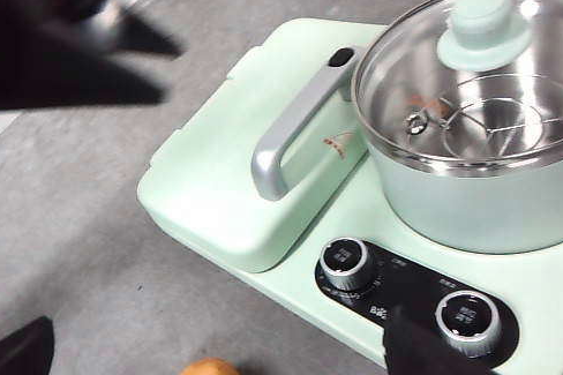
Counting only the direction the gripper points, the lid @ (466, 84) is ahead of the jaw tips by 25.9 cm.
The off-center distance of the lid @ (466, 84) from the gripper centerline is 16.9 cm to the right.
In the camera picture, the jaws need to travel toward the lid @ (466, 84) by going up.
